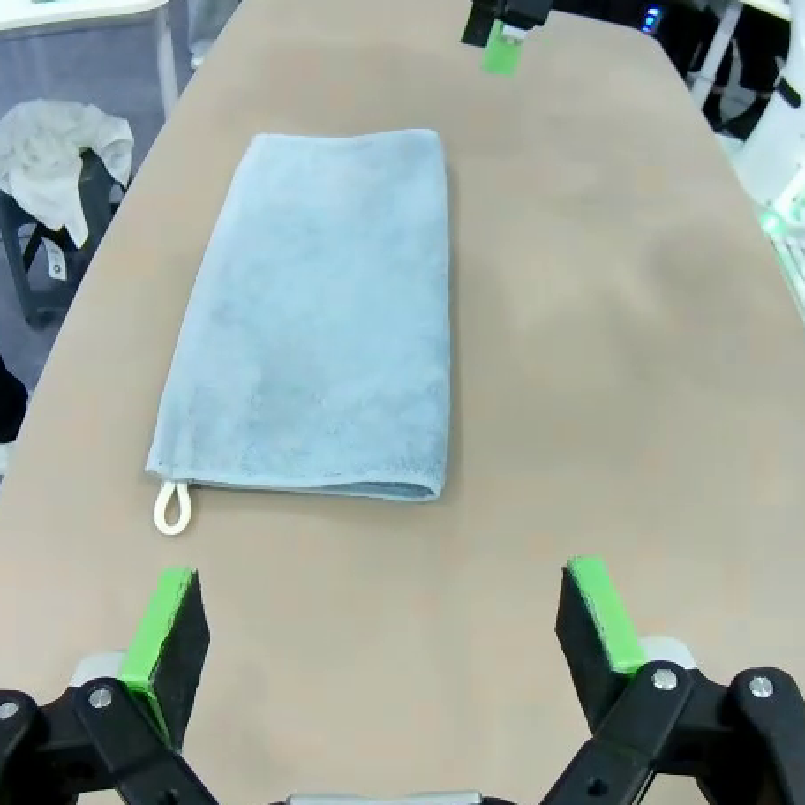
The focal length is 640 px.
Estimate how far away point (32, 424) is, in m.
0.374
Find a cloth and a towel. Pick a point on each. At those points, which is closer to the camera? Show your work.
Cloth: at (39, 140), depth ~ 116.5 cm
Towel: at (309, 373), depth ~ 40.8 cm
Comparison: 40.8 < 116.5
Closer: towel
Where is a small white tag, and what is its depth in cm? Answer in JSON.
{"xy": [55, 258], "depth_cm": 131.3}
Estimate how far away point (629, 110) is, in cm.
64.2
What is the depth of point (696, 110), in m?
0.669
